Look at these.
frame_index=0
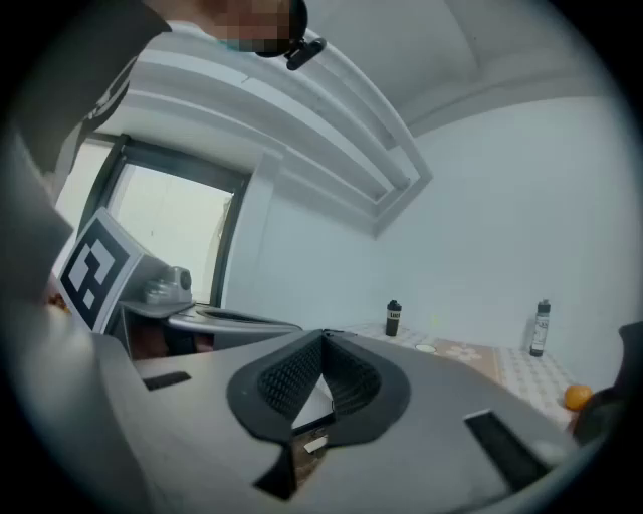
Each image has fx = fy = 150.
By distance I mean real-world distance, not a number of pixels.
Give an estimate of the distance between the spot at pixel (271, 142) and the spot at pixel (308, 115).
about 0.409 m
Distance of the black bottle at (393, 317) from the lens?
about 0.816 m
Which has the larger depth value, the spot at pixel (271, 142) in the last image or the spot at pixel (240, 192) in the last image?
the spot at pixel (240, 192) in the last image
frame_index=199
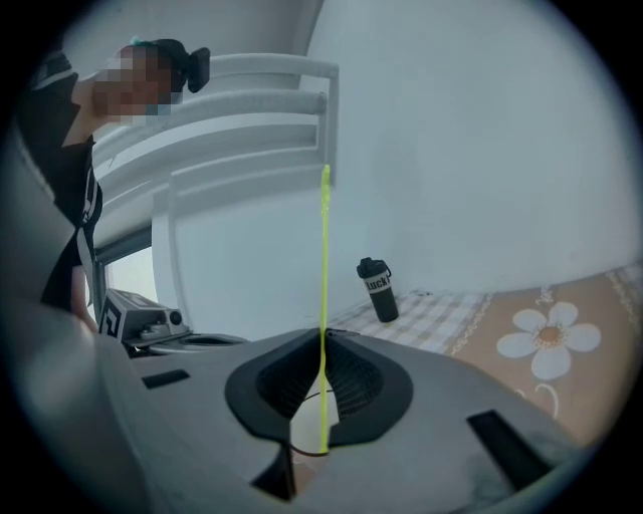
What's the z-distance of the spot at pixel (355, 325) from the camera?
about 0.513 m
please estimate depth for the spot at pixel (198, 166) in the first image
about 0.669 m
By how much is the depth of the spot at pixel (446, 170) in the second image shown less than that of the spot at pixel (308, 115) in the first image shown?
0.502 m
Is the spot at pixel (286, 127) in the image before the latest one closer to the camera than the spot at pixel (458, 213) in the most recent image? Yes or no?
no
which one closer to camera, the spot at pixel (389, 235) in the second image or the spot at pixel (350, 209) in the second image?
the spot at pixel (389, 235) in the second image
